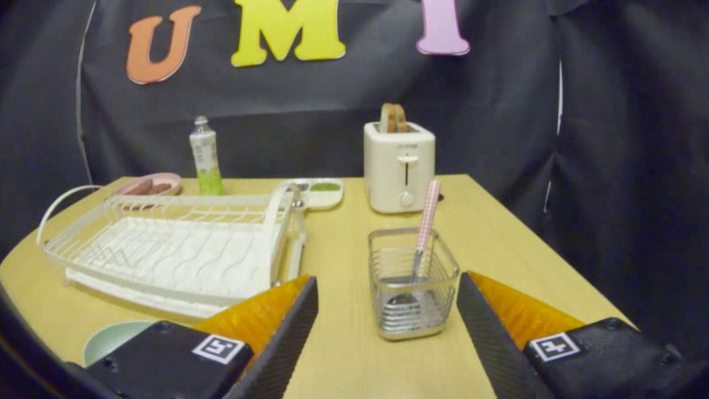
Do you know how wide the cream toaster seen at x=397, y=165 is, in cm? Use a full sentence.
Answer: The breadth of the cream toaster seen at x=397, y=165 is about 13.1 cm.
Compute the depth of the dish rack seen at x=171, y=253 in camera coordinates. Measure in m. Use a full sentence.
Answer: In camera coordinates, the dish rack seen at x=171, y=253 has a depth of 0.321 m.
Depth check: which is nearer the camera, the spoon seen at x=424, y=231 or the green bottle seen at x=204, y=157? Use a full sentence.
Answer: In the depth comparison of the spoon seen at x=424, y=231 and the green bottle seen at x=204, y=157, the closer one is the spoon.
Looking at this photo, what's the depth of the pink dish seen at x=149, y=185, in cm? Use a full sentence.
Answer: The camera sees the pink dish seen at x=149, y=185 at a depth of 57.6 cm.
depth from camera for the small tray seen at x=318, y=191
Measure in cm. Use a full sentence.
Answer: Looking through the camera, the small tray seen at x=318, y=191 is about 62.0 cm away.
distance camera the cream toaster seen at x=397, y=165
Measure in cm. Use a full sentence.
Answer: Seen from the camera, the cream toaster seen at x=397, y=165 lies at a depth of 50.8 cm.
